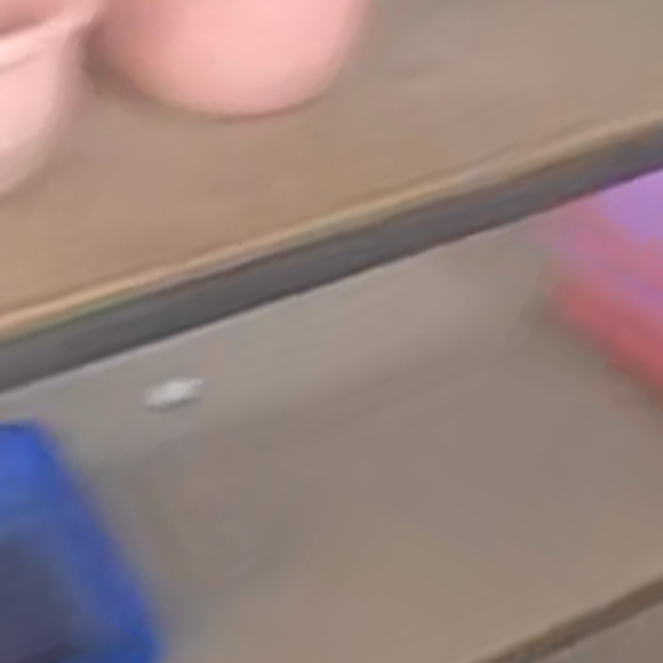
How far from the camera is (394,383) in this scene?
119.9cm

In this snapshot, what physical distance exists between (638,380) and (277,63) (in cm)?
52.3

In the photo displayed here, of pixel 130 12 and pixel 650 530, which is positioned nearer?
pixel 130 12

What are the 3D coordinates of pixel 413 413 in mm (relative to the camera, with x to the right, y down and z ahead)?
(59, 60, 1203)

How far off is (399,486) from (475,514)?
0.194 ft

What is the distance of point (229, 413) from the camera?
1205 mm

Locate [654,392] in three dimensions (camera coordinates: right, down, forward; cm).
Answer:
(23.0, 4.4, 119.8)

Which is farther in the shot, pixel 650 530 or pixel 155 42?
pixel 650 530

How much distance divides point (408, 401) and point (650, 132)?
420mm

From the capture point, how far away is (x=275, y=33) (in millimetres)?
748

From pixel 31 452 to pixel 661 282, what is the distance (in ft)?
1.474

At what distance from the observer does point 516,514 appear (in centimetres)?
121.0

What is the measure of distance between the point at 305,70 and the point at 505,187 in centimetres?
10.8

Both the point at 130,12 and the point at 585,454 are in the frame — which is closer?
the point at 130,12

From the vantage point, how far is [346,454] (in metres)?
1.204

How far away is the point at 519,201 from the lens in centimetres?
79.5

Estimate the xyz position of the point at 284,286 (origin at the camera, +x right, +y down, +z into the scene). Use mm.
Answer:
(-21, -20, 744)

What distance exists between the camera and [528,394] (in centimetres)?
119.9

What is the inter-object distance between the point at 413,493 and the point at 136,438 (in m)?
0.218

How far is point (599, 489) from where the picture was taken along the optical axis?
3.962 ft

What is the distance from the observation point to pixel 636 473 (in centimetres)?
120.7
